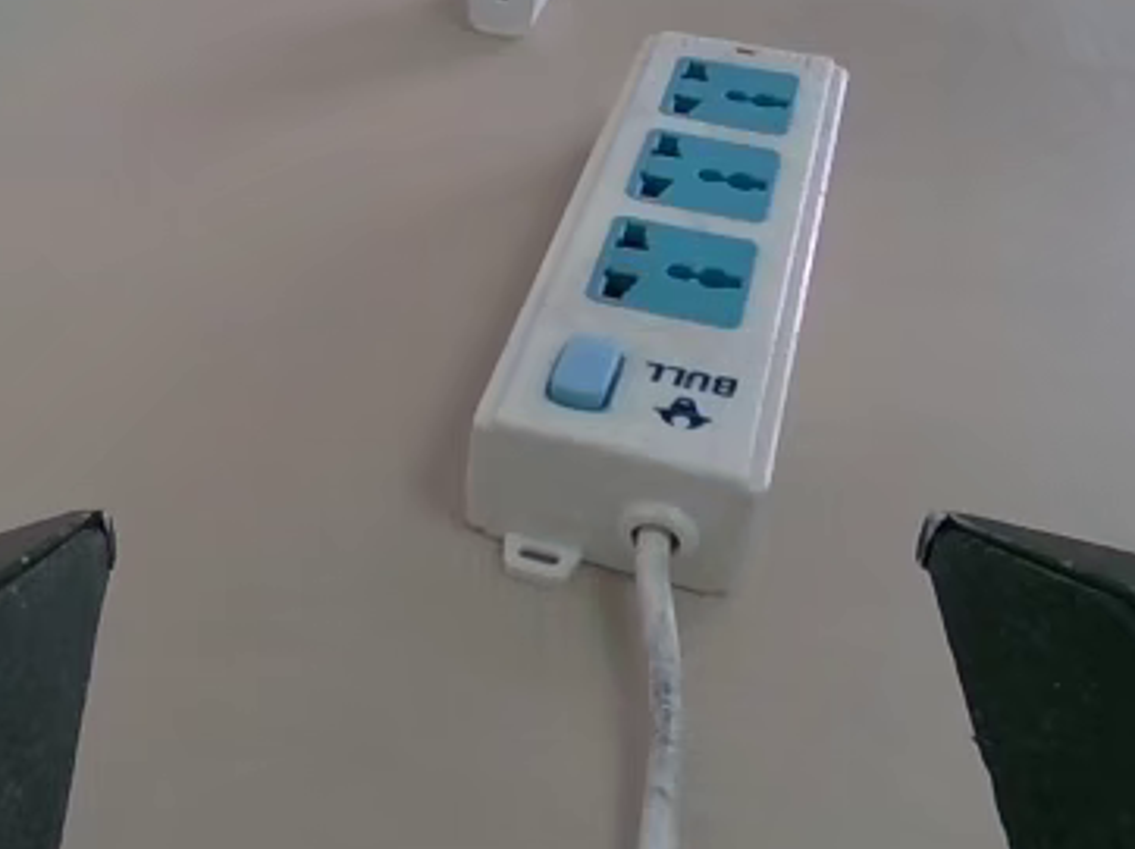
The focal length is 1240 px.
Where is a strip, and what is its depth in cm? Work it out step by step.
Position in the image: (659, 296)
Edges: (540, 268), (799, 333)
Size in the image = √((799 − 540)² + (333 − 268)²) = 267 px
Physical size ≈ 5.7 cm
Distance from the camera = focal length × physical size / size in the image = 1240 × 5.7 / 267 = 26.5 cm
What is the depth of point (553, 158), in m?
0.37
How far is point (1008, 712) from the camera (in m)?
0.09
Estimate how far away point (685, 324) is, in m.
0.26
